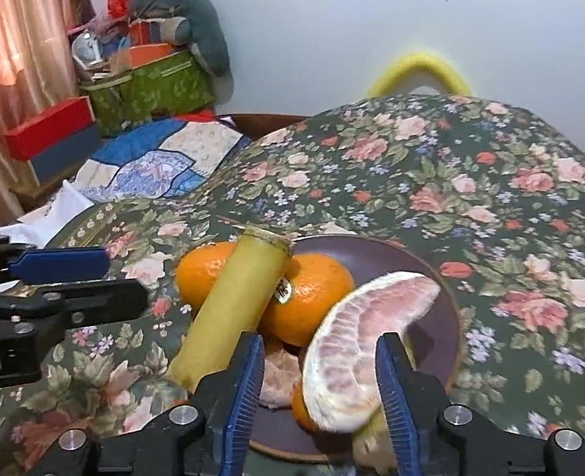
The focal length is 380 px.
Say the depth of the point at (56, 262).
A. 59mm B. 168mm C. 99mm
B
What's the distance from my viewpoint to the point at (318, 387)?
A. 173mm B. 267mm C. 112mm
A
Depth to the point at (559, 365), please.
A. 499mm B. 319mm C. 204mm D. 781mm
C
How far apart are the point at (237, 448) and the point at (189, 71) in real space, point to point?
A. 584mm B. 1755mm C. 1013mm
B
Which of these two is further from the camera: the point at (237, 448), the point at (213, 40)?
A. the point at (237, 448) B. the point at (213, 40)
B
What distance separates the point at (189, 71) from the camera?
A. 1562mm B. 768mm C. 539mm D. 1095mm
A
